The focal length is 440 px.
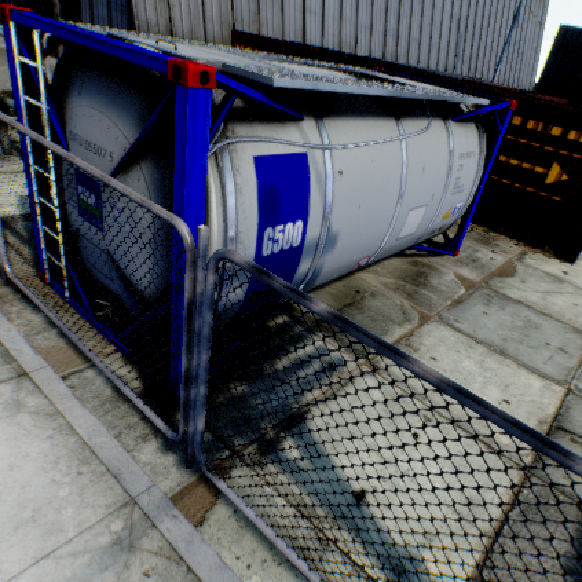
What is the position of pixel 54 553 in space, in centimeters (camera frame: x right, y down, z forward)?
(-161, 181, 310)

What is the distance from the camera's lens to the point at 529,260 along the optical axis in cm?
951

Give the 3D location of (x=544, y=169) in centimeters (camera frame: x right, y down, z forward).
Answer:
(577, -274, 968)

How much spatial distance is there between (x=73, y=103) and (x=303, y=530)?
14.1ft

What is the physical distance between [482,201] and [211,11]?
43.3 feet

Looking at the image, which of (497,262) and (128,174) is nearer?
(128,174)

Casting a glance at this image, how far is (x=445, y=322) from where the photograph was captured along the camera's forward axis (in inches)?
260

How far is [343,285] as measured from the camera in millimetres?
7129

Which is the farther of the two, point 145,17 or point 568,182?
point 145,17

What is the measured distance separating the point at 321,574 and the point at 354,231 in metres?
3.68

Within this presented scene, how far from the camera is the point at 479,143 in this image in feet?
25.1

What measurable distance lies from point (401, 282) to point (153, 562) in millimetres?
5670

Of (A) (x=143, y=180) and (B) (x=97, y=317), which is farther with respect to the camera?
(B) (x=97, y=317)

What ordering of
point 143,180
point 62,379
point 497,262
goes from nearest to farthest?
point 143,180, point 62,379, point 497,262

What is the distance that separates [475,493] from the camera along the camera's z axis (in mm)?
3971

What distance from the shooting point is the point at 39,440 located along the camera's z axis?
3859 millimetres

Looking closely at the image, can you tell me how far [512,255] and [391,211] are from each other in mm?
5178

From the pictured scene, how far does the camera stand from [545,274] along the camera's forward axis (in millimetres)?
8962

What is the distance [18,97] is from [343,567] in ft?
17.8

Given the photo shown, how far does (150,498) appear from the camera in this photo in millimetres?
3530

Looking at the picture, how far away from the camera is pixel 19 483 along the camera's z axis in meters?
3.51

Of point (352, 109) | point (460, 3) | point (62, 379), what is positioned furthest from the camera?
point (460, 3)

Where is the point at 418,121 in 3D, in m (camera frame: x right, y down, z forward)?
(1.82, -2.37, 6.12)
